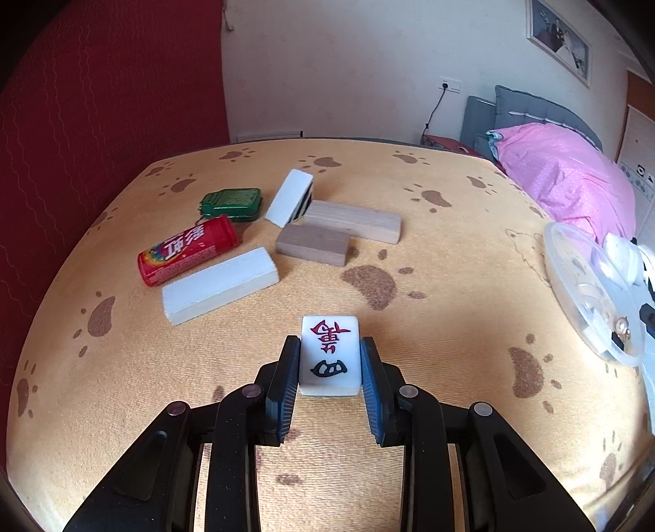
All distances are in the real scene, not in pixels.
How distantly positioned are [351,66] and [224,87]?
29.09 inches

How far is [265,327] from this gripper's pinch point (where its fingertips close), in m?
0.054

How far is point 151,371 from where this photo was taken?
13.3 cm

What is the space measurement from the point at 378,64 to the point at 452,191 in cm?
134.7

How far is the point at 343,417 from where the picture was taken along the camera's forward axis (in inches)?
4.96

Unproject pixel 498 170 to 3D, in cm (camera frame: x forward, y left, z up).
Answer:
(42.8, -37.5, 23.8)

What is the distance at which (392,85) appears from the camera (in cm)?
115.0

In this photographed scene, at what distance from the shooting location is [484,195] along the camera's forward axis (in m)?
0.321

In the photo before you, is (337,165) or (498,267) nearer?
(498,267)

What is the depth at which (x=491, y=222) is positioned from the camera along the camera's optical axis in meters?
0.269

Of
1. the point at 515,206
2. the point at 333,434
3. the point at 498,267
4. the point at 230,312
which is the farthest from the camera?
the point at 515,206

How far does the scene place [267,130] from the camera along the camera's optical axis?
51.39 inches

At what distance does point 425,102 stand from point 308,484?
1.773 m

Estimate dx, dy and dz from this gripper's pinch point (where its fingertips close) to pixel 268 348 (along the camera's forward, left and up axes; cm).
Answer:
(2.4, 3.8, -1.0)

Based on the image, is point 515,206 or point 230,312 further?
point 515,206

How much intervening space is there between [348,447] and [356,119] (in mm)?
1598

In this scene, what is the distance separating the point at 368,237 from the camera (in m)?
0.228

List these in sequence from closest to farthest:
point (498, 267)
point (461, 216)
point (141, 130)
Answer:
point (498, 267) < point (461, 216) < point (141, 130)

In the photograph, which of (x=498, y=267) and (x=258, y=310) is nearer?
(x=258, y=310)

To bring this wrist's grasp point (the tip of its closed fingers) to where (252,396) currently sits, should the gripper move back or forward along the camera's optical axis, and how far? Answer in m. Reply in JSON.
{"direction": "back", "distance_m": 0.058}

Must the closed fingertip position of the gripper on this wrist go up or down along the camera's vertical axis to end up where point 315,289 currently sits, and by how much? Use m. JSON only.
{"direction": "up", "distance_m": 0.027}

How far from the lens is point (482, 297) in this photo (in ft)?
0.613

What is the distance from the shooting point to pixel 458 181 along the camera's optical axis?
0.344 meters

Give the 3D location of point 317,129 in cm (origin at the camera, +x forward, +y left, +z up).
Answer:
(133.6, 6.8, 89.9)

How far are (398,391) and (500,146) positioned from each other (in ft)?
5.409

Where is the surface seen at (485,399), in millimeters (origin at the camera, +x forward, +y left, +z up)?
(129, -103, -80)

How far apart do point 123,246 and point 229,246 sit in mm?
150
